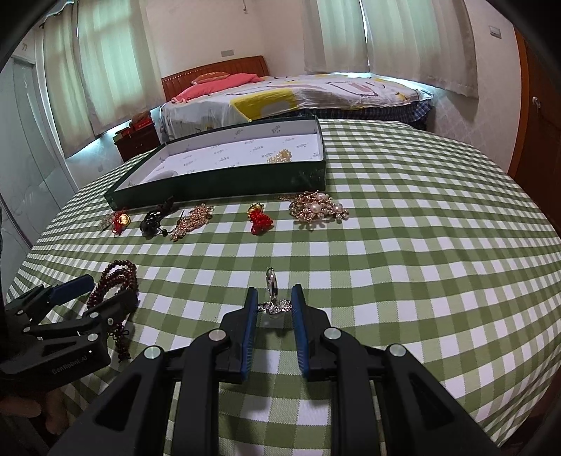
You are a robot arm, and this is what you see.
Prompt: For this photo, is the point at (275, 304) or the point at (205, 148) closer to the camera?
Response: point at (275, 304)

Prompt: For this photo, is the point at (272, 354) or the point at (229, 287) closer to the camera?
Response: point at (272, 354)

Prompt: For this image, determine the depth of the point at (413, 280). Use cm. Just the number.
Response: 12.6

Prompt: Tell me how far it is between the point at (413, 280) and the point at (205, 148). Use cm. Just the number.
Response: 42.0

Prompt: How far back from the lens is the point at (115, 363)? Use cm. Just the number.
Response: 10.8

Prompt: How far off is the point at (331, 296) from whoever took this picture? Use cm. Just the number.
Response: 13.2

Prompt: What distance separates the point at (115, 363) from the point at (331, 296)? Use cm. Just the number.
Response: 16.7

